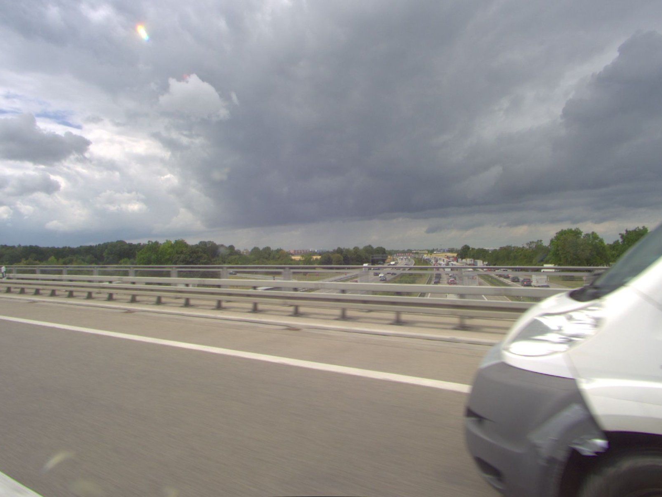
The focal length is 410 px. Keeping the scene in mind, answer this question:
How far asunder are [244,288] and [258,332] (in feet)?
13.3

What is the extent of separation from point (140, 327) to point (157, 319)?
118cm

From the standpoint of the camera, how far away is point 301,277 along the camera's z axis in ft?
36.7

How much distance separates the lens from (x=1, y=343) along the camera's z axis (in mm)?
7005

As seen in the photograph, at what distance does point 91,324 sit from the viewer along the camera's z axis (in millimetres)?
9309

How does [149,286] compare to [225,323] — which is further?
[149,286]

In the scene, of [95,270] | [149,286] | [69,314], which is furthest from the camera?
[95,270]

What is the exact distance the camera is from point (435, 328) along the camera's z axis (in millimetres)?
8188

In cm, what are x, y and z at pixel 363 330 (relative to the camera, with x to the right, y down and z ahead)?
(65, 160, 820)

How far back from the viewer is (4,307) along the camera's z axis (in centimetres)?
1265

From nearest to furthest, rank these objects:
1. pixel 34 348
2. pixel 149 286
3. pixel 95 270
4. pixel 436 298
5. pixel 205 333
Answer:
pixel 34 348 → pixel 205 333 → pixel 436 298 → pixel 149 286 → pixel 95 270

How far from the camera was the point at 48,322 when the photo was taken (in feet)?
31.0

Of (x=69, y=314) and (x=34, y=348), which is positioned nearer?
(x=34, y=348)

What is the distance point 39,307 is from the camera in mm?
12462

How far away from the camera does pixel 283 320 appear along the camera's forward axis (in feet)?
30.8

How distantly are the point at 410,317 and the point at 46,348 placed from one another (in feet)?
23.6

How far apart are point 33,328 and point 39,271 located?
1238 cm

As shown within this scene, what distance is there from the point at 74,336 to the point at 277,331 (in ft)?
13.0

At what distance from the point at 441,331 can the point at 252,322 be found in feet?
14.1

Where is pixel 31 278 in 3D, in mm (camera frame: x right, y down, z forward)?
(-12390, 1203, 16391)

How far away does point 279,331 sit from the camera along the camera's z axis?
845 centimetres

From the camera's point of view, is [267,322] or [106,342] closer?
[106,342]

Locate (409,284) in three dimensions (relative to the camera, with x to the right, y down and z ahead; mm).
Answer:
(1881, 831, 9732)
